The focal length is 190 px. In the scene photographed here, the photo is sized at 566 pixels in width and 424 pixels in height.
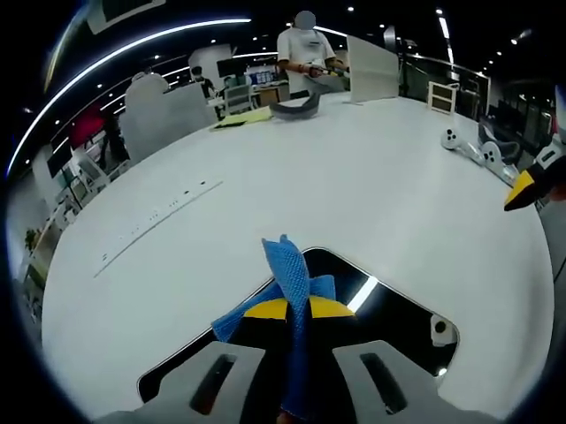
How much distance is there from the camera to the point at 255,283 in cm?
14.9

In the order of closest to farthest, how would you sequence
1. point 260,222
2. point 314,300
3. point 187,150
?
point 314,300 → point 260,222 → point 187,150

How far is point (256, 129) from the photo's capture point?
1.681 feet

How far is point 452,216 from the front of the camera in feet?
0.55

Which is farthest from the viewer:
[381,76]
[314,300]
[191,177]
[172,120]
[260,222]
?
[381,76]

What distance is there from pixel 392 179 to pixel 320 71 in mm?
1185

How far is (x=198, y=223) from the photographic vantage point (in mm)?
218

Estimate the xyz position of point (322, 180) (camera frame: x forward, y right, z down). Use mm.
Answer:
(252, 40, -49)

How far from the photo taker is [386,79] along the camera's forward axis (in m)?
0.84

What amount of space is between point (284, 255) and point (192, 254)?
0.398 ft

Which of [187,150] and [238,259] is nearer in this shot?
[238,259]

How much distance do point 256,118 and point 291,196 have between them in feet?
1.77

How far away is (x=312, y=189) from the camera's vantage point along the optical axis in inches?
9.44

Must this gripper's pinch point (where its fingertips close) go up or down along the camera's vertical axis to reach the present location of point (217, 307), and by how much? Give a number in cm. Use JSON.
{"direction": "down", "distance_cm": 2.6}

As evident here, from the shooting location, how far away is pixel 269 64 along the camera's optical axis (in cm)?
439.5

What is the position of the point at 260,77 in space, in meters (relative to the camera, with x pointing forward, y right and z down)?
(4.494, -0.992, -4.250)

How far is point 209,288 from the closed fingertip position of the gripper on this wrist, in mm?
79

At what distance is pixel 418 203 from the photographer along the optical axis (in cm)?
19.4

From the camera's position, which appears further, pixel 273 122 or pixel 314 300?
pixel 273 122

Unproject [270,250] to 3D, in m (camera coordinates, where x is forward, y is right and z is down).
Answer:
(0.127, -0.016, 0.024)

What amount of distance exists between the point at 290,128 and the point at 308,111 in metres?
0.12

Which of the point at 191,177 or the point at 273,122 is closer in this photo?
the point at 191,177

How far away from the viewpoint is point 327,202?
8.51 inches

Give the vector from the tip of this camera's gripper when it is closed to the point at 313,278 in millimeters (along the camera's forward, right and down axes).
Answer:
(4, 17, -6)

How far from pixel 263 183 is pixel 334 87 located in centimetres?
137.8

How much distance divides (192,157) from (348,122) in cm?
44.2

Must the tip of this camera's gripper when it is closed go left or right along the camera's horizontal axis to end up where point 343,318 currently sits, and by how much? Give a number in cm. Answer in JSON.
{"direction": "right", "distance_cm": 2.6}
